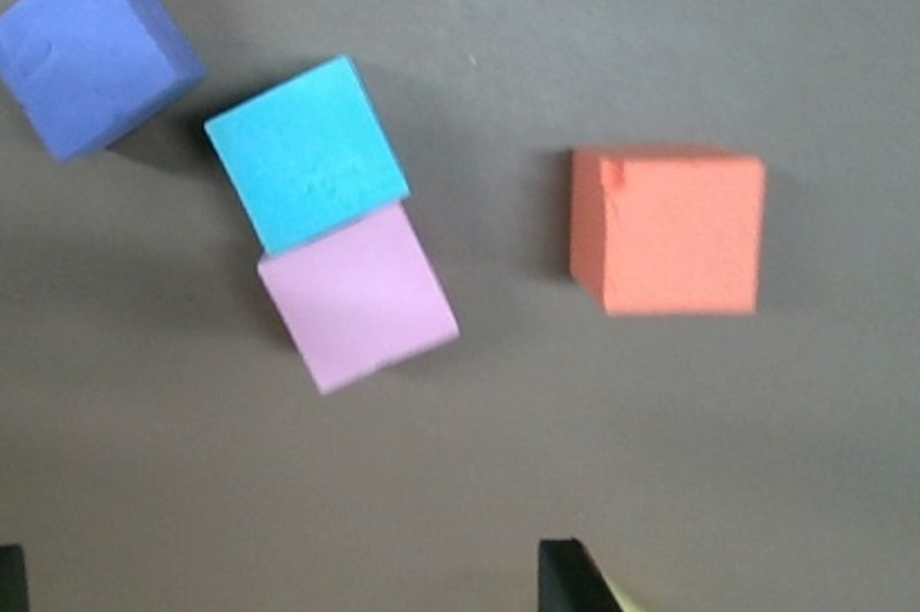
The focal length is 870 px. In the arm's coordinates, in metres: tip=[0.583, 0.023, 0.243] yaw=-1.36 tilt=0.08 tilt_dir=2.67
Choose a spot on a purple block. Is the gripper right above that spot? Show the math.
Purple block: at (360, 299)
Where the gripper would land: (332, 305)
Error right in the image ≈ 0.012 m
Error up in the image ≈ 0.003 m
Image right, in the arm's axes = (cos(yaw), sin(yaw)) = (cos(-1.36), sin(-1.36)) = (0.209, -0.978)
Image up, in the arm's axes = (-sin(yaw), cos(yaw)) = (0.978, 0.209)
Move = error right × image right + error up × image up = 0.012 × (0.209, -0.978) + 0.003 × (0.978, 0.209) = (0.005, -0.011) m
Goal = tip + move = (0.583, 0.023) + (0.005, -0.011) = (0.588, 0.012) m
Length of the move = √(0.005² + (-0.011)²) = 0.012 m
Lined up (within 0.02 m)? 0.012 < 0.02, so yes
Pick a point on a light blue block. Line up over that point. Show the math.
Light blue block: at (304, 149)
Where the gripper would land: (332, 305)
Error right in the image ≈ -0.010 m
Error up in the image ≈ 0.062 m
Image right, in the arm's axes = (cos(yaw), sin(yaw)) = (cos(-1.36), sin(-1.36)) = (0.209, -0.978)
Image up, in the arm's axes = (-sin(yaw), cos(yaw)) = (0.978, 0.209)
Move = error right × image right + error up × image up = -0.010 × (0.209, -0.978) + 0.062 × (0.978, 0.209) = (0.059, 0.023) m
Goal = tip + move = (0.583, 0.023) + (0.059, 0.023) = (0.642, 0.046) m
Length of the move = √(0.059² + 0.023²) = 0.063 m
Already lined up (within 0.02 m)? 0.063 ≥ 0.02, so no
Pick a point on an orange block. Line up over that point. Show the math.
Orange block: at (663, 216)
Where the gripper would land: (332, 305)
Error right in the image ≈ 0.127 m
Error up in the image ≈ 0.036 m
Image right, in the arm's axes = (cos(yaw), sin(yaw)) = (cos(-1.36), sin(-1.36)) = (0.209, -0.978)
Image up, in the arm's axes = (-sin(yaw), cos(yaw)) = (0.978, 0.209)
Move = error right × image right + error up × image up = 0.127 × (0.209, -0.978) + 0.036 × (0.978, 0.209) = (0.062, -0.117) m
Goal = tip + move = (0.583, 0.023) + (0.062, -0.117) = (0.645, -0.094) m
Length of the move = √(0.062² + (-0.117)²) = 0.132 m
Already lined up (within 0.02 m)? 0.132 ≥ 0.02, so no
